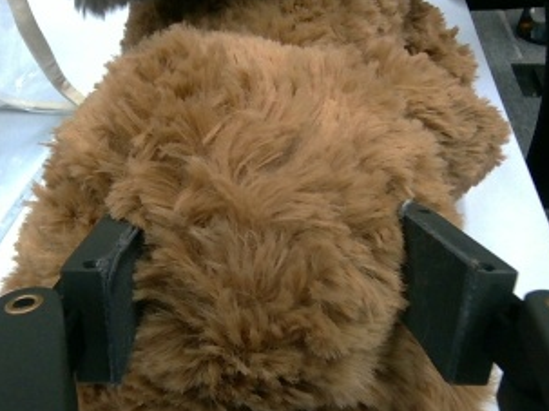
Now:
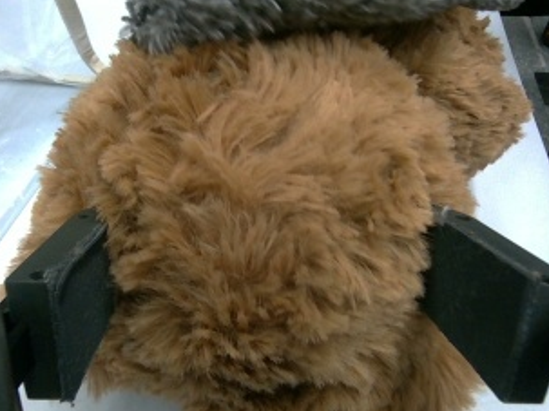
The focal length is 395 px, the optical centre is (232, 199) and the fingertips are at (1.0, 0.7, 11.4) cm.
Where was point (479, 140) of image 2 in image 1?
[456, 159]
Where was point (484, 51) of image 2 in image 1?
[455, 57]
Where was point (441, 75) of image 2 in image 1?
[410, 96]
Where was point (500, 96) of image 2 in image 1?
[475, 116]
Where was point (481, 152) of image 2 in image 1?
[459, 173]
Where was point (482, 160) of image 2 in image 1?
[463, 181]
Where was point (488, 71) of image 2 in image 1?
[460, 91]
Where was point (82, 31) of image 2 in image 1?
[51, 59]
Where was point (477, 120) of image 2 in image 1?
[451, 139]
